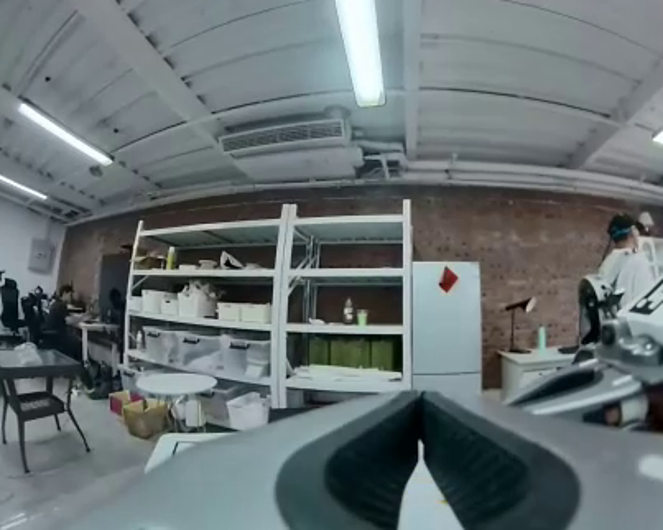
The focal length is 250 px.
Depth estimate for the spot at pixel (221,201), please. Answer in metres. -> Maybe 3.399 m.
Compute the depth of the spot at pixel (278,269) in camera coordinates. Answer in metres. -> 2.107 m from the camera.
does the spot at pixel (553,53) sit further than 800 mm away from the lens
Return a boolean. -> true
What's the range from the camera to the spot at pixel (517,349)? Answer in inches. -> Estimated at 75.3 in.
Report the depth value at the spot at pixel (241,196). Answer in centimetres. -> Approximately 331.0 cm.
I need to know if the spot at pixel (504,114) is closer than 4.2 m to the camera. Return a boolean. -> true
